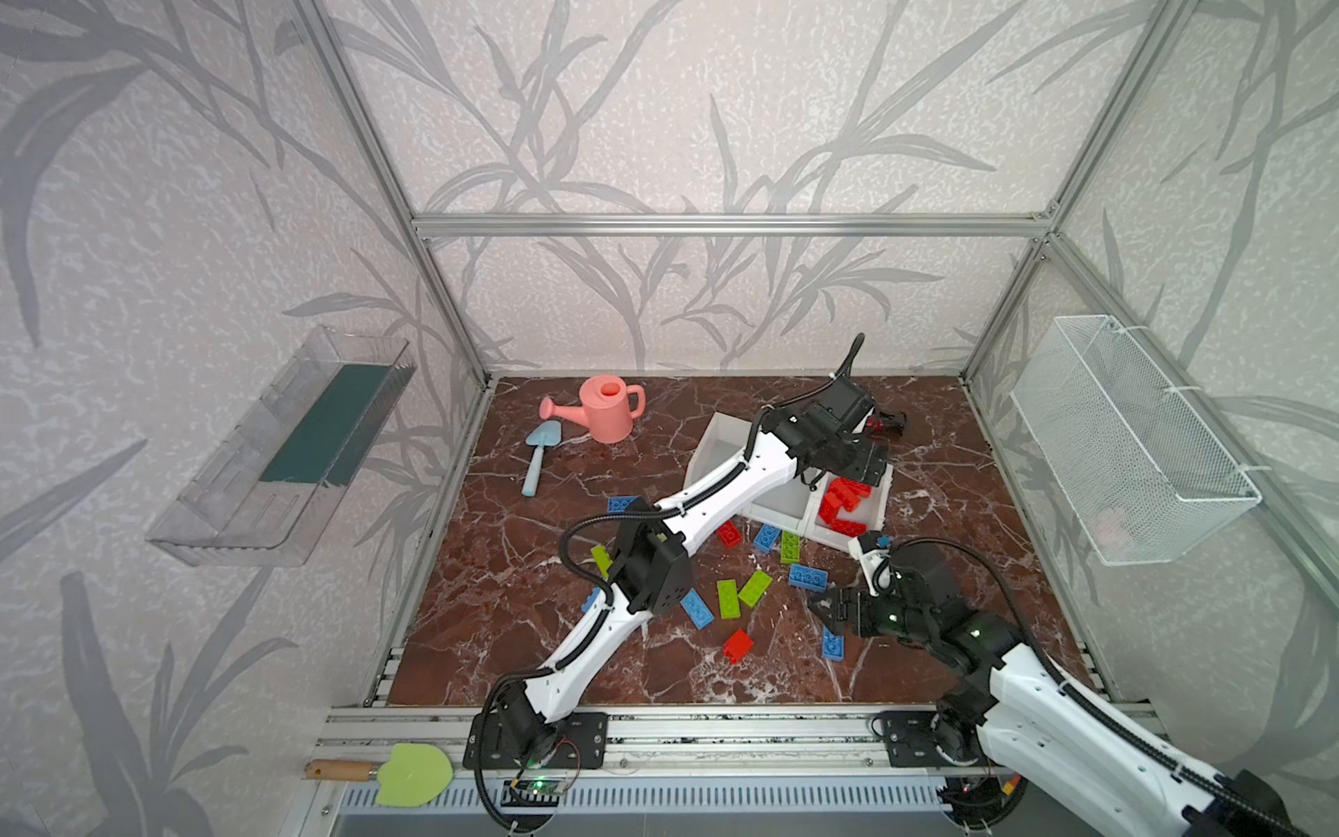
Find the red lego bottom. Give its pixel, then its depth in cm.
(739, 643), 81.7 cm
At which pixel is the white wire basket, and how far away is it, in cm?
(1152, 478), 63.0 cm
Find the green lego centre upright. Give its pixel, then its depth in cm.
(728, 598), 88.5 cm
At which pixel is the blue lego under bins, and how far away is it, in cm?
(765, 538), 94.2 cm
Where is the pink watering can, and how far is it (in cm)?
(609, 407), 102.6 cm
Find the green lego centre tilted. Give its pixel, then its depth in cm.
(753, 588), 89.1 cm
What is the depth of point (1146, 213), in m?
0.787
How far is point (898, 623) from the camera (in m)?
0.692
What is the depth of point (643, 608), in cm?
59.9
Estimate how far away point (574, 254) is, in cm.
103.0
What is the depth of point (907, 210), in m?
0.971
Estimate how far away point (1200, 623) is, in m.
0.706
